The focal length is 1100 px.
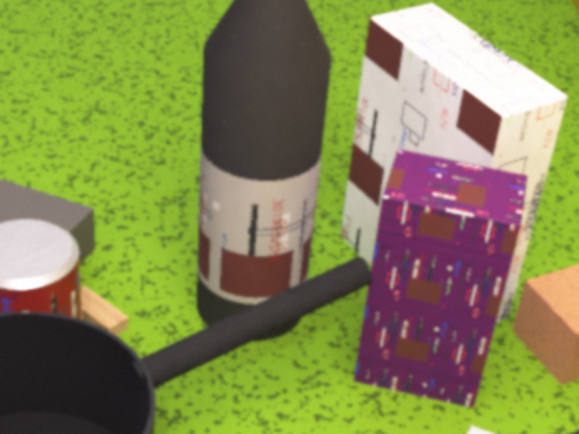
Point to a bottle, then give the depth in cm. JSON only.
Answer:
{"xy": [260, 138], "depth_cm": 75.8}

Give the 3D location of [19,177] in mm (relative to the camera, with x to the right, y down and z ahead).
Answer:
(-243, -36, 1023)

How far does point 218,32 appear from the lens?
2.455 ft

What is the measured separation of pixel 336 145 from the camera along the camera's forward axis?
1106 mm

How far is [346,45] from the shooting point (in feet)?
4.18

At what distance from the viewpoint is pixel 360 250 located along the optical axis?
3.167ft

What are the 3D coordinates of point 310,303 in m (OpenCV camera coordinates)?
(0.014, 0.059, 0.747)

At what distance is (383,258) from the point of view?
767mm

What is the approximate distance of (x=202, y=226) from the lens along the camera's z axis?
2.745 feet

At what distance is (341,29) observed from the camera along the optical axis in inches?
51.38

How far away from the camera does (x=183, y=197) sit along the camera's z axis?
1018mm
